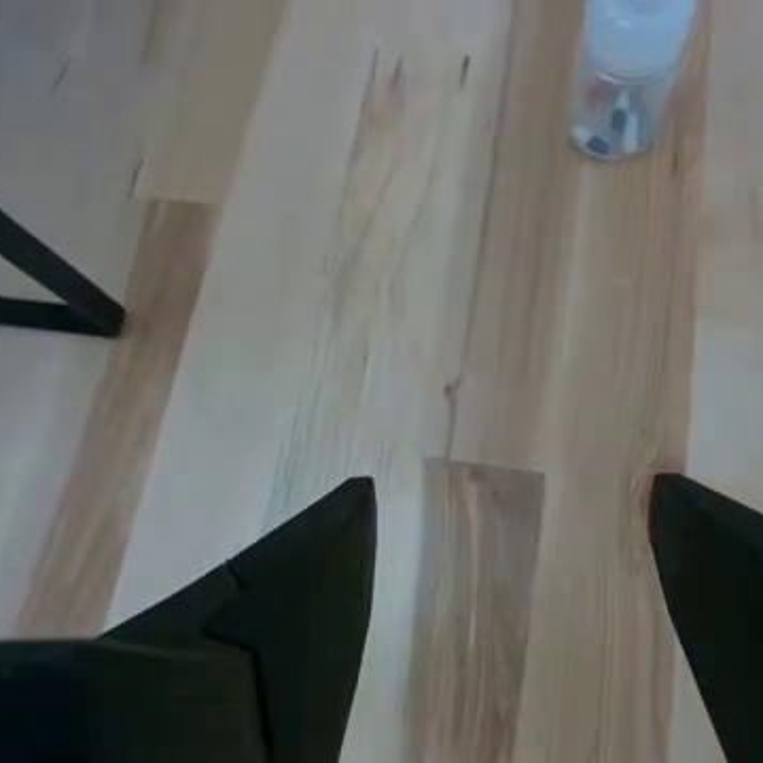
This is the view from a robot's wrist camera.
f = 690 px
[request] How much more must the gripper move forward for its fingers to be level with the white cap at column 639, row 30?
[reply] Around 13.1 cm to go.
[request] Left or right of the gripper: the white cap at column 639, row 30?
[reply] Right, judging by the image.
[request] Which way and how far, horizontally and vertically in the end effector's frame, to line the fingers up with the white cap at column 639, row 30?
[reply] Go 4.6 cm right and 8.6 cm up.
